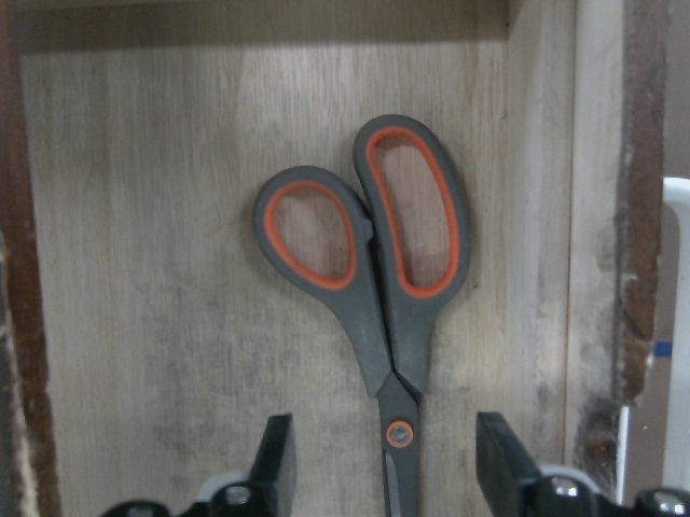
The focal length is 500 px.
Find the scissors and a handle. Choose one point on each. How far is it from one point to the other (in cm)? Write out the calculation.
Scissors: at (386, 315), depth ~ 18.7 cm
Handle: at (413, 306), depth ~ 18.5 cm
Gap across the image ~ 1.0 cm
Depth gap = 18.7 - 18.5 = 0.2 cm
Straight-line distance = sqrt(gap across the image**2 + depth gap**2) = sqrt(1.0**2 + 0.2**2) = 1.0 cm
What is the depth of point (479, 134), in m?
0.186
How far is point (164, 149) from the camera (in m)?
0.192
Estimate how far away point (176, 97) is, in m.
0.189
